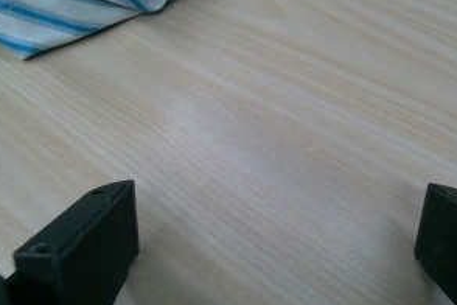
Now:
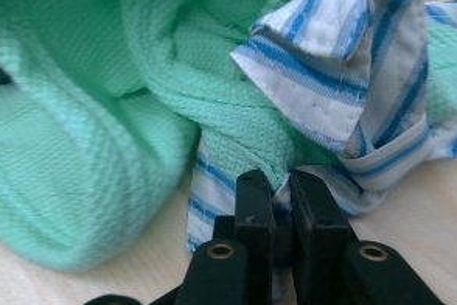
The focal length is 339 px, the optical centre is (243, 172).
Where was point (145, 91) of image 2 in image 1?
out of view
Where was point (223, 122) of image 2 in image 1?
out of view
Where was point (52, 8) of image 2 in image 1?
out of view
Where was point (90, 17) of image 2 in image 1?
out of view
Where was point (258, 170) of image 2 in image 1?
out of view
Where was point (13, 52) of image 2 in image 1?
out of view
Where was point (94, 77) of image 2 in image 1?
out of view
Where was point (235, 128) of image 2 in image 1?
out of view
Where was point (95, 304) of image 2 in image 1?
on the gripper
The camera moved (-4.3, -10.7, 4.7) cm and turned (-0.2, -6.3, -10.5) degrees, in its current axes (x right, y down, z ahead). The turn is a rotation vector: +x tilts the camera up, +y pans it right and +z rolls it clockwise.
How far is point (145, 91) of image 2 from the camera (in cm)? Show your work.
In image 1: out of view, so can't triangulate
Depth: about 11.2 cm
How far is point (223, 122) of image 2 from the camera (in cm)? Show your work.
In image 1: out of view, so can't triangulate
Depth: about 9.6 cm
